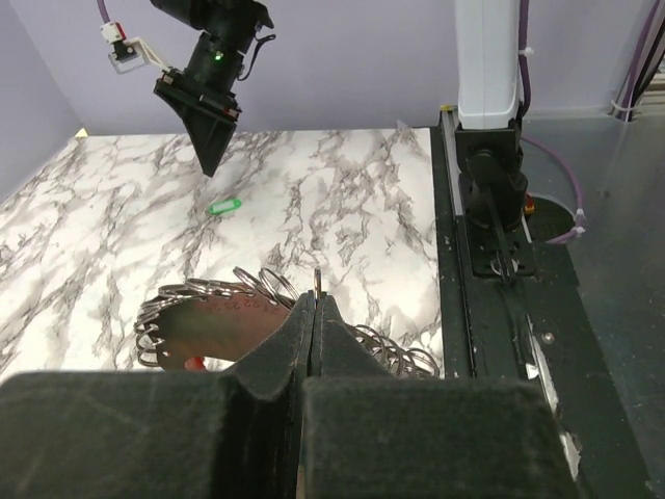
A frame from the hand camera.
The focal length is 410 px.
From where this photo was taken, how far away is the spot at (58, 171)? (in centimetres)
73.6 cm.
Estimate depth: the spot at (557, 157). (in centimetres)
61.3 cm.
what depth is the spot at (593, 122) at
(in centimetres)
67.7 cm.
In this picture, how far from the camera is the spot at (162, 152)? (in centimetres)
74.5 cm.
